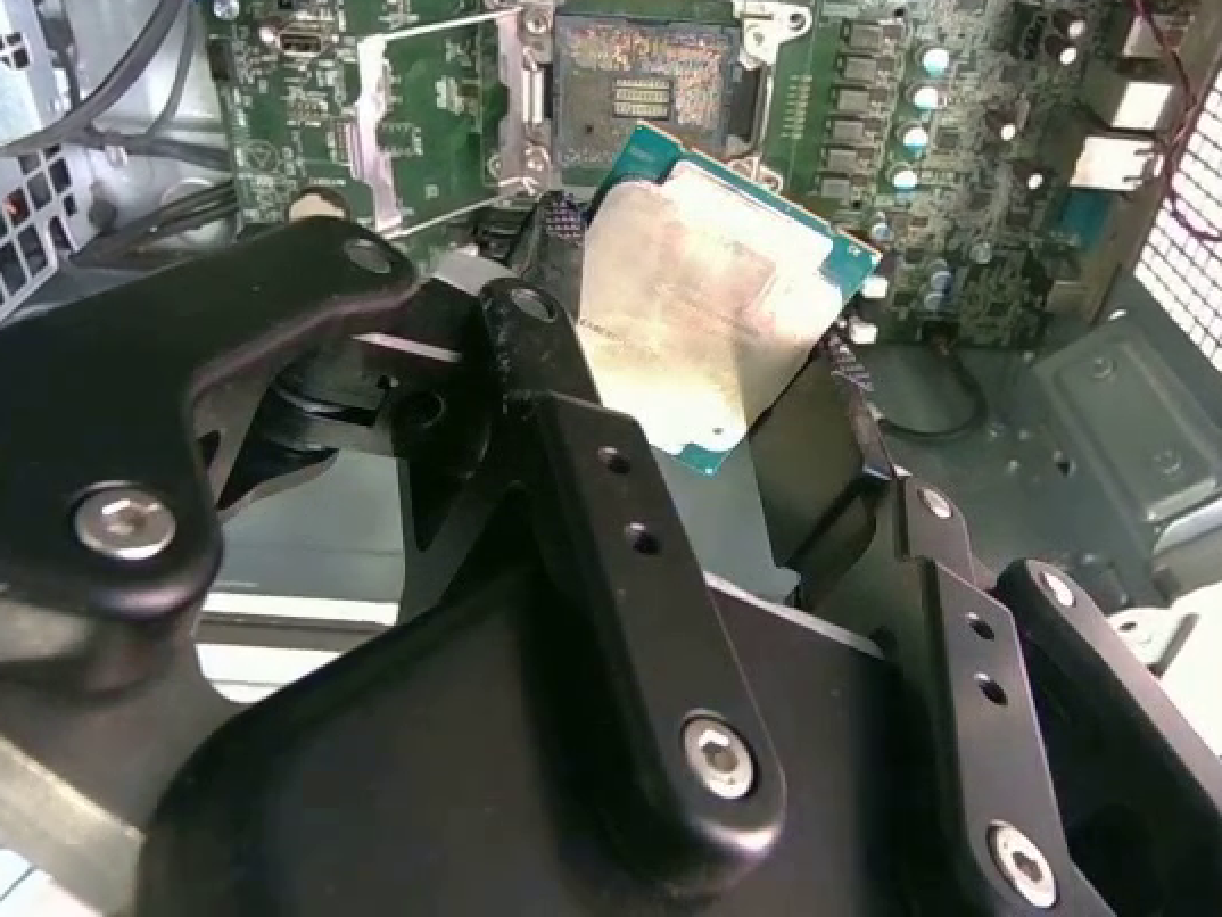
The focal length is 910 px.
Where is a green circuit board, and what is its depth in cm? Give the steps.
Pixel: (815, 1)
Edge pixels: (219, 85), (1079, 85)
Apparent size = 1079 - 219 = 860 px
Real size ≈ 28.4 cm
Distance from the camera = focal length × real size / apparent size = 910 × 28.4 / 860 = 30.1 cm
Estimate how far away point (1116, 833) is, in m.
0.090
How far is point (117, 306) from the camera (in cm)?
7.8
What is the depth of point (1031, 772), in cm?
7.6
